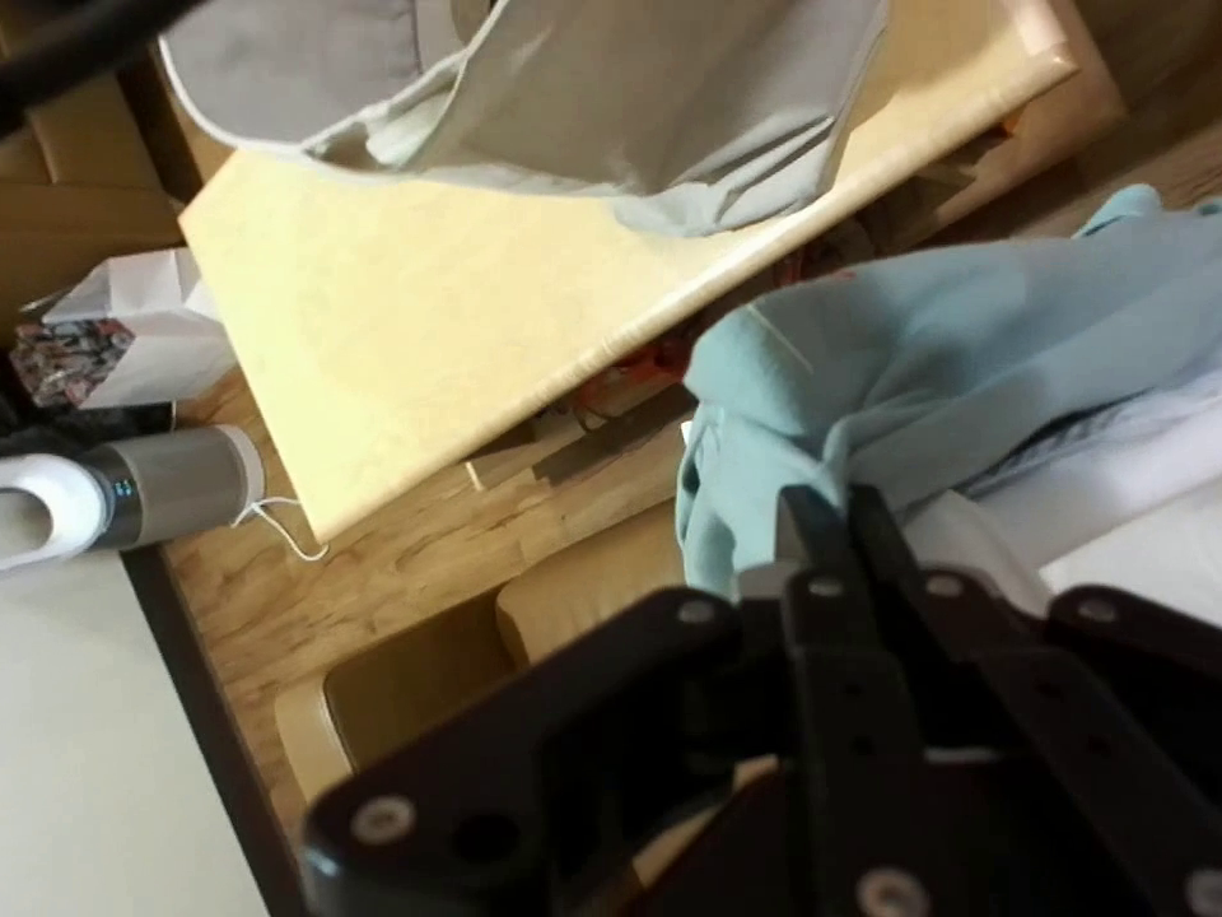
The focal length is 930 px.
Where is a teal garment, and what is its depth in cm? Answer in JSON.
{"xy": [881, 377], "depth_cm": 17.7}
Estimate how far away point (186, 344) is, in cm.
185.5
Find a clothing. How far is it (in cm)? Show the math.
Location: (666, 106)
Edges: (196, 117), (845, 117)
Apparent size = 845 - 196 = 649 px
Real size ≈ 47.3 cm
Distance = focal length · real size / apparent size = 930 · 47.3 / 649 = 67.8 cm
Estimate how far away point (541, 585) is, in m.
1.100
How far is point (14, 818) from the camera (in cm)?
191.7
